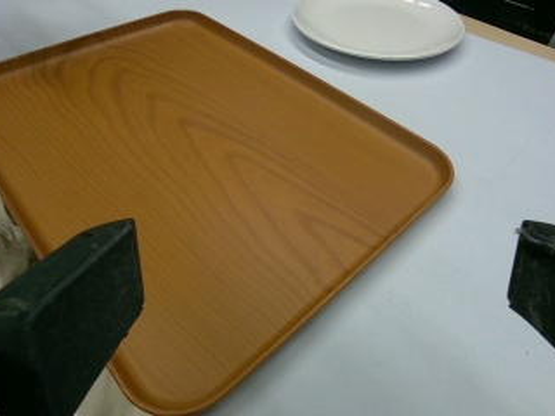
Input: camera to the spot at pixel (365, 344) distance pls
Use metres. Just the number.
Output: 0.205
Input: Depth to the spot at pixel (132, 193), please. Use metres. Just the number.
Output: 0.272
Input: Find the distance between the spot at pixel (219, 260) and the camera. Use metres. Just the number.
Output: 0.236
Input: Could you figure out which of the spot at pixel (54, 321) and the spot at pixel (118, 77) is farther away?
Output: spot at pixel (118, 77)
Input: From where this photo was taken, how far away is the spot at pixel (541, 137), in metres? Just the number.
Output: 0.322
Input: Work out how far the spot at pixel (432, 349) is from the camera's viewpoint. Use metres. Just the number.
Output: 0.203
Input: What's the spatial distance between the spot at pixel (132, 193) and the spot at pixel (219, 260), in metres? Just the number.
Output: 0.088
